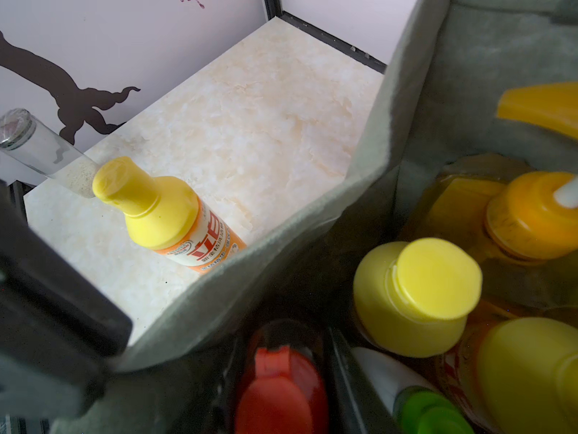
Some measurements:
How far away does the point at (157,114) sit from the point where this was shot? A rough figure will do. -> That's 53 cm.
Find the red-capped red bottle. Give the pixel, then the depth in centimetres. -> (280,394), 7 cm
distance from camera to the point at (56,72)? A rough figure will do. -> Somewhere near 46 cm.
